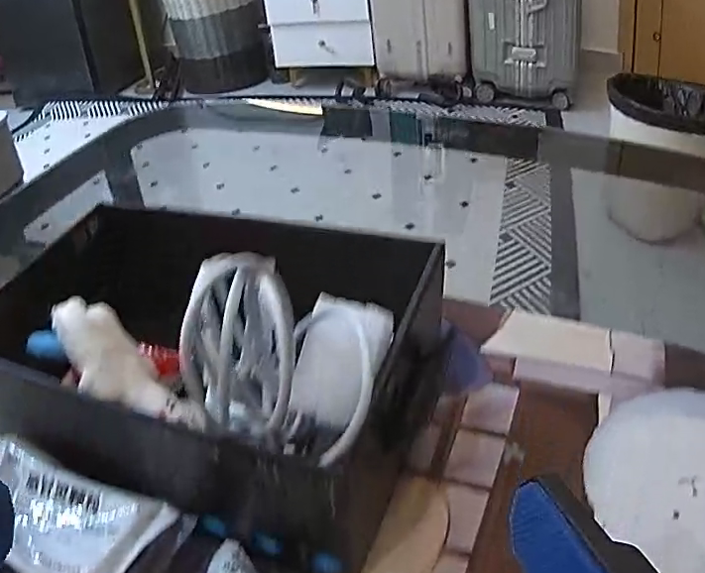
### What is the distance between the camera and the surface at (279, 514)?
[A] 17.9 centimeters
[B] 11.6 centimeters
[A] 17.9 centimeters

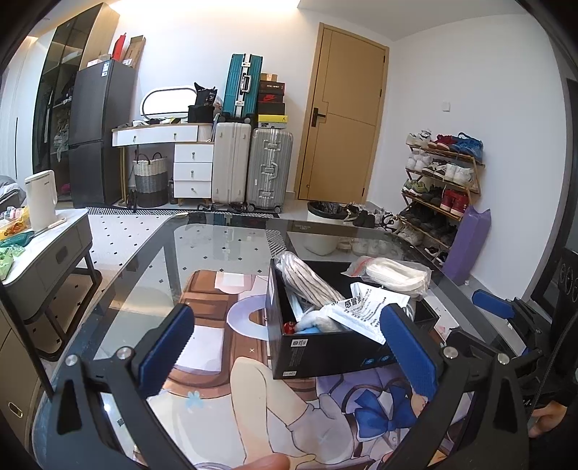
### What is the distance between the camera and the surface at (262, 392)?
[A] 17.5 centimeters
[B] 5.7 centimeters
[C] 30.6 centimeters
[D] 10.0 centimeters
[A] 17.5 centimeters

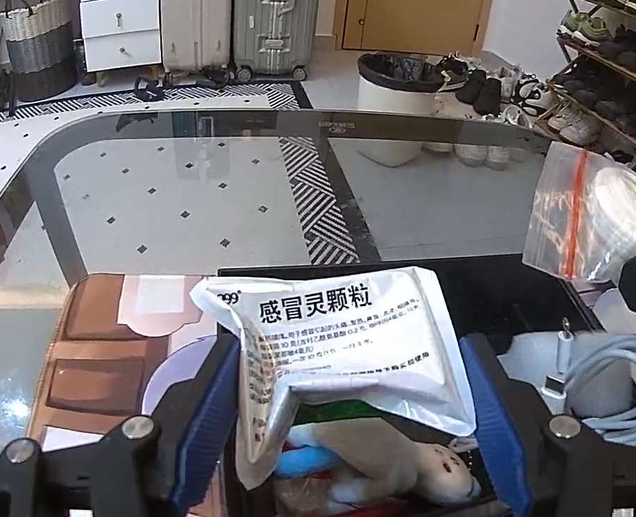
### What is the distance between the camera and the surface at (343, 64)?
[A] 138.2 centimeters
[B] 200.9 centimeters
[B] 200.9 centimeters

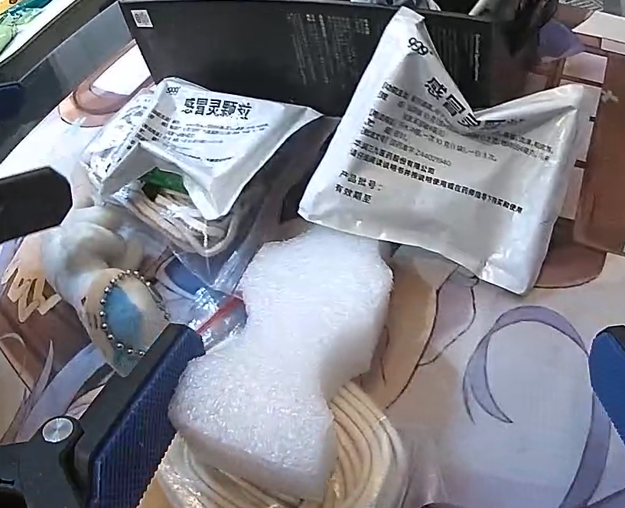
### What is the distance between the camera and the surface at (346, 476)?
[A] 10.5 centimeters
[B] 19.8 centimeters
[A] 10.5 centimeters

